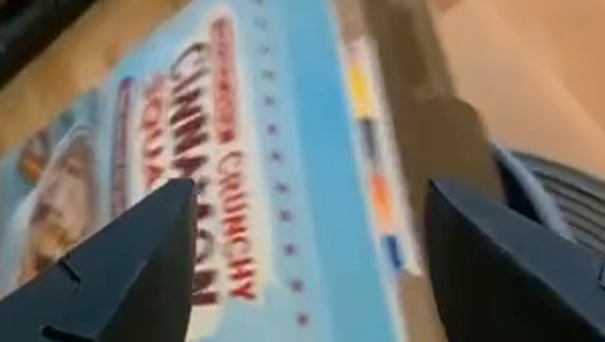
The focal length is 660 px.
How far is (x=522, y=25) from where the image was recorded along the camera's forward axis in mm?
349

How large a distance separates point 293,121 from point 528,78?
0.536ft

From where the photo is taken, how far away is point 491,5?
359 millimetres

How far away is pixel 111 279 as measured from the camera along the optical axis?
7.2 cm

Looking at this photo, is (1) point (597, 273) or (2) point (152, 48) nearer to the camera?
(1) point (597, 273)

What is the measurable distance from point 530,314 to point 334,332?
5.42 inches

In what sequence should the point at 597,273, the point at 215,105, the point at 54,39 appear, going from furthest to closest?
the point at 54,39 > the point at 215,105 > the point at 597,273

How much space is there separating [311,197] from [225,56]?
0.076 meters

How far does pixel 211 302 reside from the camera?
0.822 ft

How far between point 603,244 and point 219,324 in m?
0.175

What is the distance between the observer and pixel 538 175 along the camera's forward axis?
326 mm

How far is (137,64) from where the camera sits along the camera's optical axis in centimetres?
30.6

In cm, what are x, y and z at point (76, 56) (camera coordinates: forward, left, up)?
(51.1, 17.9, 9.1)

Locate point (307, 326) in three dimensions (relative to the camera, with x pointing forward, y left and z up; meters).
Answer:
(0.219, -0.001, -0.049)

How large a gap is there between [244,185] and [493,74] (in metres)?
0.171

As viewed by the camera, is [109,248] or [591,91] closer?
[109,248]

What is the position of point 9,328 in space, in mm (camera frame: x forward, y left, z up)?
(62, 27, -15)

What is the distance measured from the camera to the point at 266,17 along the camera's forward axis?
0.819 feet

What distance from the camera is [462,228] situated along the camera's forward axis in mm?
96

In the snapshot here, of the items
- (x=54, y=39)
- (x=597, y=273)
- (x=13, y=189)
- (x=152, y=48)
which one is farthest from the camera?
(x=54, y=39)

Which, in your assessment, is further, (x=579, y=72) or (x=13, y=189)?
(x=13, y=189)

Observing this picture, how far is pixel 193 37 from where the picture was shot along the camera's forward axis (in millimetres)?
280

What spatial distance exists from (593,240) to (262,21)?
17.8 centimetres
